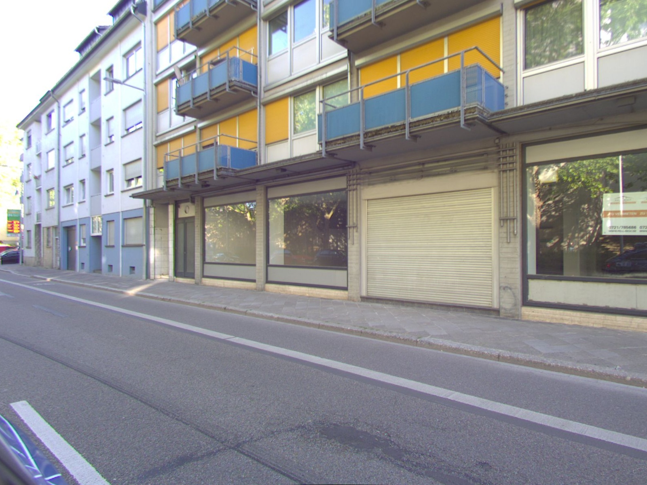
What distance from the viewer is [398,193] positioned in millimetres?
9676

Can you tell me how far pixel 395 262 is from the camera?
9.75m

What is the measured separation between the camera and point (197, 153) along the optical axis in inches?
640

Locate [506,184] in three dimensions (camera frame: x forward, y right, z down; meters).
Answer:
(7.78, 3.61, -1.11)

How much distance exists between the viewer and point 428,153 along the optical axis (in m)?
9.01

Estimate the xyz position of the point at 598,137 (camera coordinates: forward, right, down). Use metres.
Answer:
(6.78, 4.76, -1.76)

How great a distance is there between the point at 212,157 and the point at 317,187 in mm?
3585

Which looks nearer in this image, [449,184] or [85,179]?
[449,184]

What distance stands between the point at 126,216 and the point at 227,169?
436 inches

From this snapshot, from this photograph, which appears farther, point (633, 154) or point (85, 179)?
point (85, 179)

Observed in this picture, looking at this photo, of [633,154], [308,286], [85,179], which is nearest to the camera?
[633,154]

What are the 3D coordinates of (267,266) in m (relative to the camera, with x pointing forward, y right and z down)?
(13.18, -1.82, 0.76)

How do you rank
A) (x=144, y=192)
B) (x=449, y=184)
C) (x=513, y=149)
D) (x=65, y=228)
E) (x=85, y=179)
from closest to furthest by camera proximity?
(x=513, y=149) → (x=449, y=184) → (x=144, y=192) → (x=85, y=179) → (x=65, y=228)

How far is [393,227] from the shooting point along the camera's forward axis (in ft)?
32.2

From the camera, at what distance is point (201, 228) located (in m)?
16.0

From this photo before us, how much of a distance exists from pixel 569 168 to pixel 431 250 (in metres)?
3.20

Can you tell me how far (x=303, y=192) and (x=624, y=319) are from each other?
826 cm

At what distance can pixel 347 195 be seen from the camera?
1204 cm

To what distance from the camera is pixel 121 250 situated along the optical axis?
21511 millimetres

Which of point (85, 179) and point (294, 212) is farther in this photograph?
point (85, 179)

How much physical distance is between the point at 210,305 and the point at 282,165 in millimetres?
4176

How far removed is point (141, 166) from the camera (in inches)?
773

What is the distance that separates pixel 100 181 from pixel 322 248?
49.9 ft
